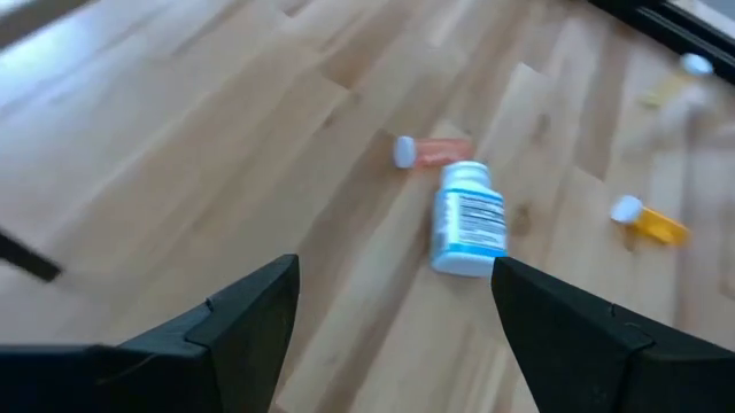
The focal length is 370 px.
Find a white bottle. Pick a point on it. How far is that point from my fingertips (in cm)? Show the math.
Where the fingertips would meet: pixel (404, 274), depth ~ 11.0 cm
White bottle: pixel (467, 234), depth ~ 26.5 cm
Forward = object depth - fingertip depth = 26.5 - 11.0 = 15.5 cm
Right of the fingertips ~ 6.0 cm
Down from the fingertips ~ -0.1 cm
Distance = sqrt(forward**2 + right**2 + down**2) = sqrt(15.5**2 + 6.0**2 + (-0.1)**2) = 16.6 cm
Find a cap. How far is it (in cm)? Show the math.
Position in the image: (404, 148)
Edges: (405, 135), (405, 168)
Apparent span = 168 - 135 = 33 px
Physical span ~ 2.7 cm
Depth = focal length * physical span / apparent span = 370 * 2.7 / 33 = 30.3 cm
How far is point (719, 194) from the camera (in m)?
0.410
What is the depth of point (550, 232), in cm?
33.1
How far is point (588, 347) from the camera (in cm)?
6.8
